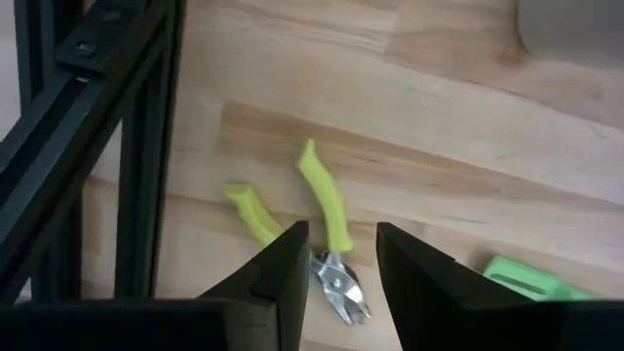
Q1. In the direction the fingers point, how far is the black frame rail at (137, 146) ahead of the jaws? Round it. Say it as you would aloud.
A1. eight centimetres

Q2. Relative to the gripper's current aim, how far over and up or down is the black frame rail at (137, 146)? Round it. Say it as you would aloud.
A2. left: eleven centimetres, up: one centimetre

